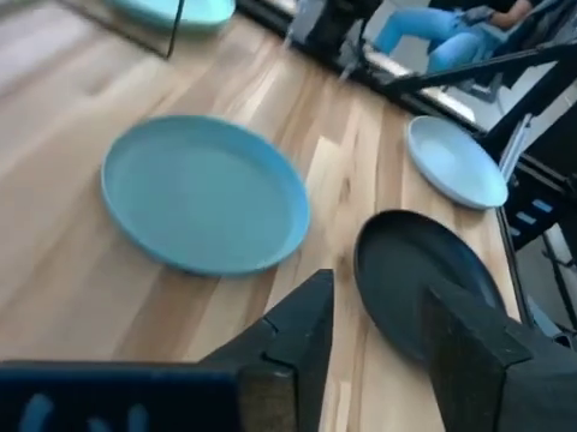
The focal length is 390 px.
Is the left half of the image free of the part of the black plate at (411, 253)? Yes
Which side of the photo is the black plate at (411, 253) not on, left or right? Left
